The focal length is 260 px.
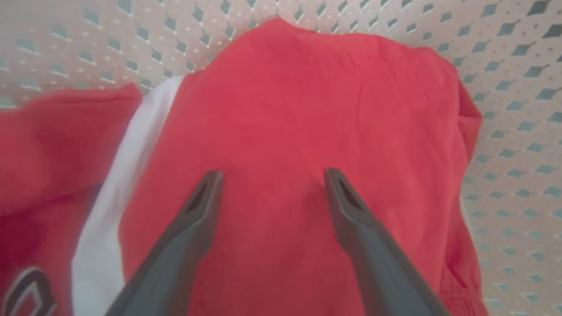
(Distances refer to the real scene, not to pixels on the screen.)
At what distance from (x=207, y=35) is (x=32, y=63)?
0.088 meters

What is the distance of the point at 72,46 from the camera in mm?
119

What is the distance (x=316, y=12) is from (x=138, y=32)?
0.102 metres

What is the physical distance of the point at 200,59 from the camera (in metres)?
0.166

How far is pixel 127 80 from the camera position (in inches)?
6.08

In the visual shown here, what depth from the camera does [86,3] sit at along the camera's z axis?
105mm

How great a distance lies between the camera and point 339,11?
153 mm

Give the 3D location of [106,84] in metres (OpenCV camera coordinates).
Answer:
(-0.105, -0.044, 0.150)

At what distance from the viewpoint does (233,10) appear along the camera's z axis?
0.142 metres

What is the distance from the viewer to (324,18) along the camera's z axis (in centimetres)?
16.0

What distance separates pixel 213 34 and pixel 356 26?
0.090 metres

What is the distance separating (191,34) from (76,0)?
5.7 centimetres

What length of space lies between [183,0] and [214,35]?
0.031m

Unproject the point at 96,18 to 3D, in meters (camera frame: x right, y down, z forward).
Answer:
(-0.085, -0.064, 0.113)

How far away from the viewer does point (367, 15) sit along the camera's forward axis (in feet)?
0.496

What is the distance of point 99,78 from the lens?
143 mm

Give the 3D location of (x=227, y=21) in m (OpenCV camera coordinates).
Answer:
(-0.031, -0.080, 0.148)
